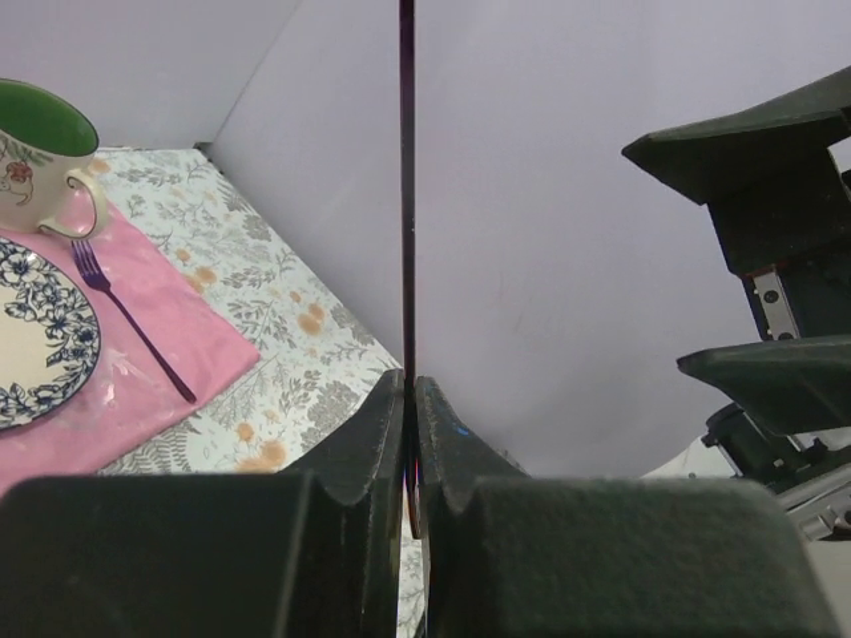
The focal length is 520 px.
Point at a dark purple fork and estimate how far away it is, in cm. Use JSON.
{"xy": [96, 279], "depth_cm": 55.3}
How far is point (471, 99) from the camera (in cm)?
75.8
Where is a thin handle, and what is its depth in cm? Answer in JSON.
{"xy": [181, 386], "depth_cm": 54.5}
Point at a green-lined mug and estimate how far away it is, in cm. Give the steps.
Location: (48, 140)
Edges: (54, 95), (54, 231)
Size in pixels = 231 - 95 = 136 px
Real size ≈ 13.8 cm
Depth = focal length · real size / size in pixels = 520 · 13.8 / 136 = 52.8 cm
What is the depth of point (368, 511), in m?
0.042
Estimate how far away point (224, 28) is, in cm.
72.7
